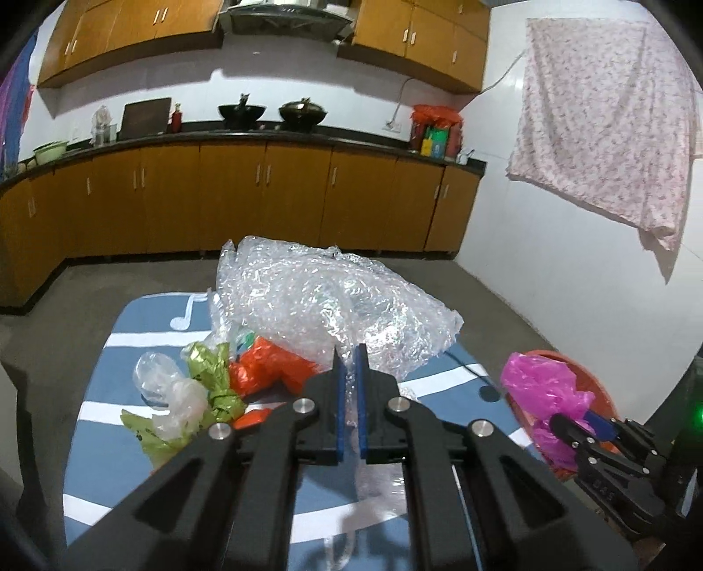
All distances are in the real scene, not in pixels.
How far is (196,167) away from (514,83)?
2.16m

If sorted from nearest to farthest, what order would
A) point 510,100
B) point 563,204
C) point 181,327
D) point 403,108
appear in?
point 181,327 → point 563,204 → point 510,100 → point 403,108

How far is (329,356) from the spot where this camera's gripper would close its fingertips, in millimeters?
10

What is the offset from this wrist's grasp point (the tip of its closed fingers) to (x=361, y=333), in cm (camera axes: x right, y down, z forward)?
(0.6, -1.0, 1.1)

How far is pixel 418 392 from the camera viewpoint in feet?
1.04

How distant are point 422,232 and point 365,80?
1.29 m

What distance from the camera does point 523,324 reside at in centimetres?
143.9

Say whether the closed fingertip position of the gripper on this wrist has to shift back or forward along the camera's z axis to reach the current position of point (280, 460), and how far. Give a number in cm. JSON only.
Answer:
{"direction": "back", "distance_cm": 7.4}

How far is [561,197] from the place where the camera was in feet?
3.76

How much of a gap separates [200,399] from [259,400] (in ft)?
0.39

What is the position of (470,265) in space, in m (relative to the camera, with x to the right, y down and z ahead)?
(0.931, -0.167, 1.952)

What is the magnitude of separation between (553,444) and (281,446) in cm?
22.0

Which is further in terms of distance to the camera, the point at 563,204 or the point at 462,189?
the point at 462,189

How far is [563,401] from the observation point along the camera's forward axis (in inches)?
5.86

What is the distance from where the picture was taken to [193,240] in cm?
139.7

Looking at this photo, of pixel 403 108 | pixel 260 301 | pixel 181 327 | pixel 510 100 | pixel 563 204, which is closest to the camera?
pixel 260 301

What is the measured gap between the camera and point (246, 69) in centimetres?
134.1

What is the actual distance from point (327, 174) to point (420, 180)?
617 mm

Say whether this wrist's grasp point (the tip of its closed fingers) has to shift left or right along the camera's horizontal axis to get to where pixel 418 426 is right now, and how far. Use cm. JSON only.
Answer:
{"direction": "right", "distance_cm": 2.0}

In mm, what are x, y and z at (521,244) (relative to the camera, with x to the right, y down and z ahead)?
(1103, -270, 1485)

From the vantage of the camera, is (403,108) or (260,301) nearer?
(260,301)

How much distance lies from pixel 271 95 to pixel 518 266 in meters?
2.07

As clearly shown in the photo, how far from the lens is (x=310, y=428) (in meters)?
0.07

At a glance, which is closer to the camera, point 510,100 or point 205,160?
point 205,160

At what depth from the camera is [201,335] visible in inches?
13.25

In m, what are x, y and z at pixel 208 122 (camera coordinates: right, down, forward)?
(-1.005, -1.153, 1.448)

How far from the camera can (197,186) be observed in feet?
4.09
